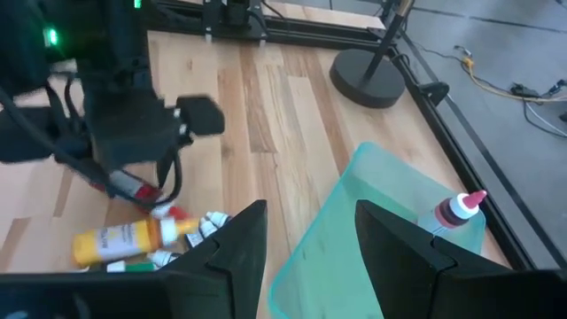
Measured left/right from the fingertips, the bottle at x=109, y=244 sits 0.183 m to the left.
Along the camera's viewing axis, the bottle at x=109, y=244 is 0.281 m out.
To point right at the bottle at x=109, y=244, the image-frame shift for the gripper is down.
